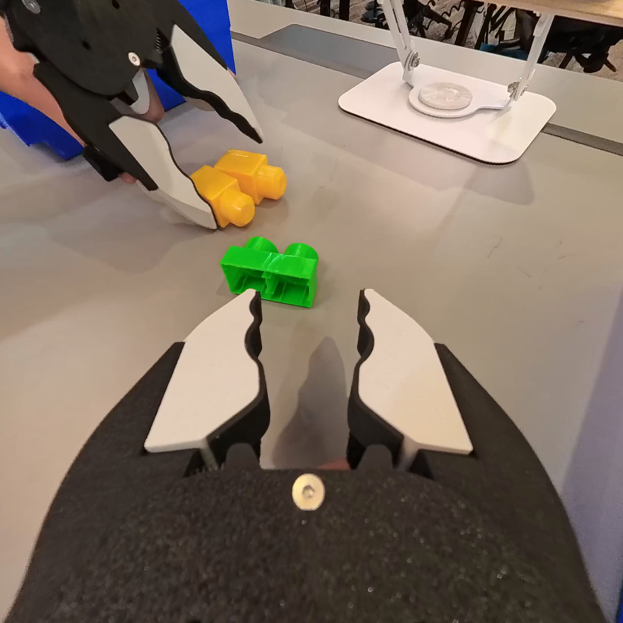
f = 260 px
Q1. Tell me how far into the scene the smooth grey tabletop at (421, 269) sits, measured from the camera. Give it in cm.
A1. 20.8 cm.

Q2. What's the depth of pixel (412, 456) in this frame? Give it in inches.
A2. 2.5 in.

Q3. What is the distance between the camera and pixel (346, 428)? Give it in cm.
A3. 15.3 cm.

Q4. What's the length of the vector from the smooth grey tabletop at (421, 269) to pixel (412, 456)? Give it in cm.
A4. 17.2 cm.

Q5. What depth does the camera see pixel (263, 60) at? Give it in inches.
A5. 16.4 in.

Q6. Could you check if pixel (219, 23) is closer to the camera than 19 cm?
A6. No.

